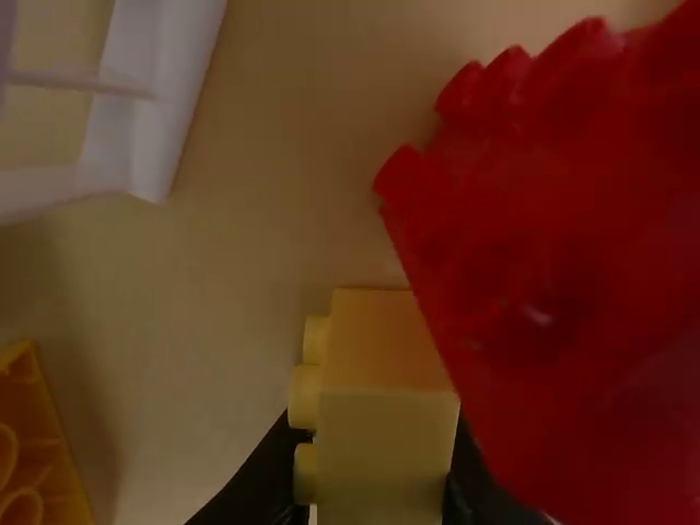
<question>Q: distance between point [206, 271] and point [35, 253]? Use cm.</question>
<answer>3.2 cm.</answer>
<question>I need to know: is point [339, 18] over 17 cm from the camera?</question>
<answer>No.</answer>
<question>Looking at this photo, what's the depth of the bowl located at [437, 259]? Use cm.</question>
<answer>Bowl not visible.</answer>
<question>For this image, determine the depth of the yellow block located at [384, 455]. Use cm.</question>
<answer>5.9 cm.</answer>
